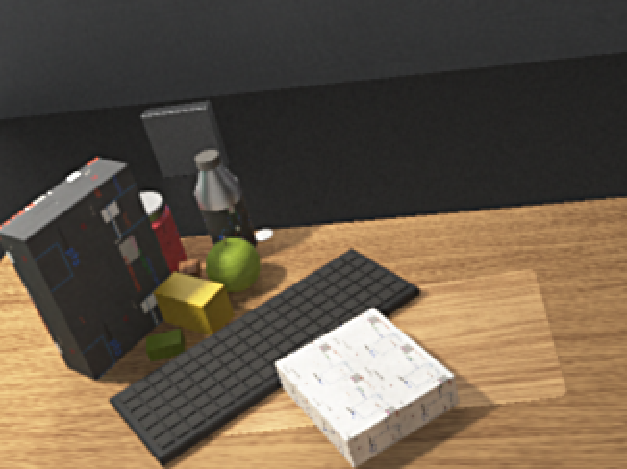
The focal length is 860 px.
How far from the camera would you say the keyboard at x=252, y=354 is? Roughly 38.0 inches.
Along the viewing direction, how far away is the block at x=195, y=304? I'd say 39.9 inches.
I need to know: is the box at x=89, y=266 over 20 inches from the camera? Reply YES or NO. YES.
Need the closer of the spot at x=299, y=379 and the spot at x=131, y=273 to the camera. The spot at x=299, y=379 is in front.
